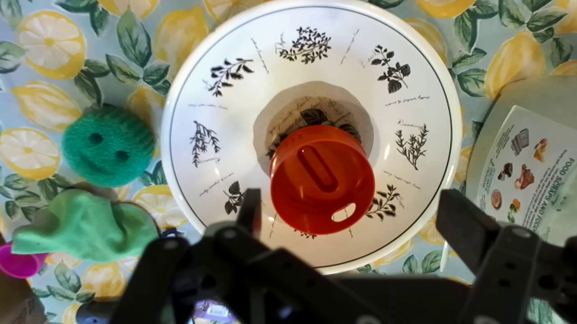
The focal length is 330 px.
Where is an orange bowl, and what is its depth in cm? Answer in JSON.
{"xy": [322, 179], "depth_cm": 43.0}
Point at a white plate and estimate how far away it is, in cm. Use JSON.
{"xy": [244, 125], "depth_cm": 41.1}
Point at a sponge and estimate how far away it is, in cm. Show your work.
Location: (108, 146)
Edges: (76, 174), (142, 119)
Span in the image = sqrt((142 - 76)^2 + (174 - 119)^2) = 86 px
Physical span: about 10.4 cm
Depth = focal length * physical span / span in the image = 330 * 10.4 / 86 = 39.9 cm
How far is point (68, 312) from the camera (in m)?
0.548
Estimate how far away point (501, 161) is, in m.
0.365
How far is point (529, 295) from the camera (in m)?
0.080
